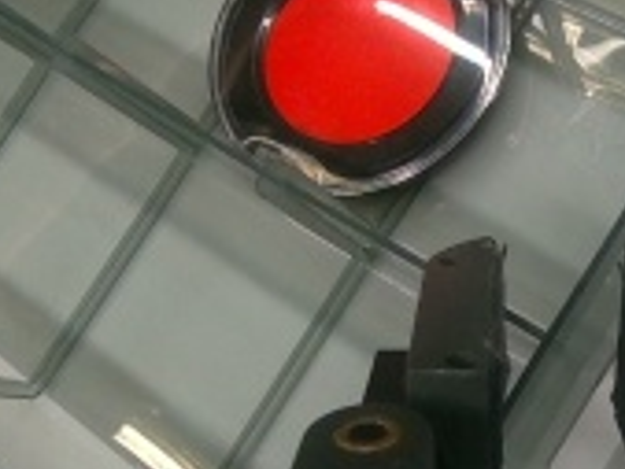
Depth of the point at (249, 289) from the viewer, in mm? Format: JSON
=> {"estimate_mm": 167}
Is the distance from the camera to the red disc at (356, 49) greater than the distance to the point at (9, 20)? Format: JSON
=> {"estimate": false}
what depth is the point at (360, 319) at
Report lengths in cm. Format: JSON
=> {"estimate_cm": 15.4}
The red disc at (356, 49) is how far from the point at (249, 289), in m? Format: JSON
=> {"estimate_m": 0.052}
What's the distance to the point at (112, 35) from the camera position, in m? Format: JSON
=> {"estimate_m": 0.202}
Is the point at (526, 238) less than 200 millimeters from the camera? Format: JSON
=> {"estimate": true}
